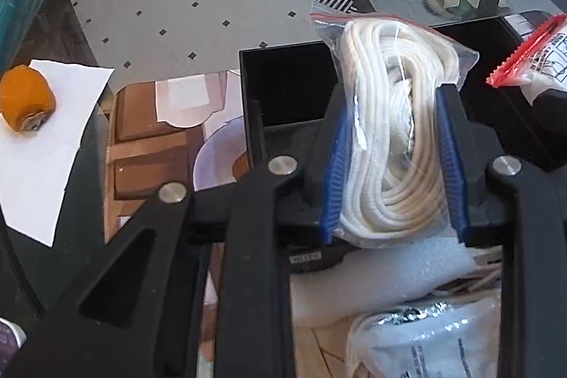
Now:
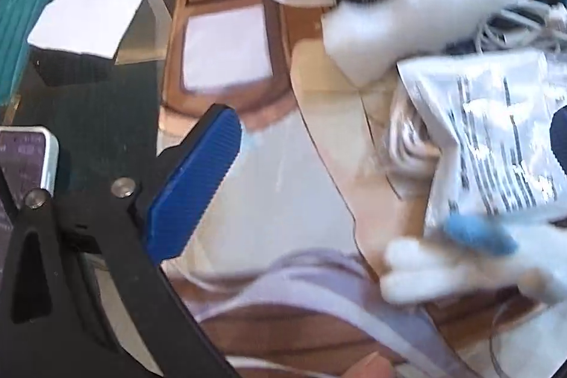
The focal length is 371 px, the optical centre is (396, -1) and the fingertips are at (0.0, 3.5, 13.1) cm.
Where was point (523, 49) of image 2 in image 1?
[482, 293]
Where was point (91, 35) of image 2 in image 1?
[24, 214]
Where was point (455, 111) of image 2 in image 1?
[409, 372]
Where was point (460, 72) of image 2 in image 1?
[414, 341]
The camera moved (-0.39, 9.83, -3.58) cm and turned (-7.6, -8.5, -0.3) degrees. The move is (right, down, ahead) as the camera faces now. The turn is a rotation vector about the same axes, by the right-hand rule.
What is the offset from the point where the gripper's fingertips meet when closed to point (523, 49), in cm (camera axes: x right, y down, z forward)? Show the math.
Same point in image 1: (482, 293)
Lens distortion: too large to triangulate
Depth by eye ~ 18.8 cm
Right of the camera ~ 6.8 cm
Down from the camera ~ 2.6 cm
From the fingertips = (right, down, depth) - fingertips = (6.8, 2.6, 18.8) - (0.0, 3.5, 13.1) = (6.8, -0.9, 5.7) cm
Between the fingers? no
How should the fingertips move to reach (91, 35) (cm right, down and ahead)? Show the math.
Same point in image 1: (24, 214)
Lens distortion: too large to triangulate
Depth by eye ~ 20.8 cm
Right of the camera ~ -23.0 cm
Down from the camera ~ 2.7 cm
From the fingertips = (right, down, depth) - fingertips = (-23.0, 2.7, 20.8) - (0.0, 3.5, 13.1) = (-23.0, -0.8, 7.7) cm
Between the fingers? no
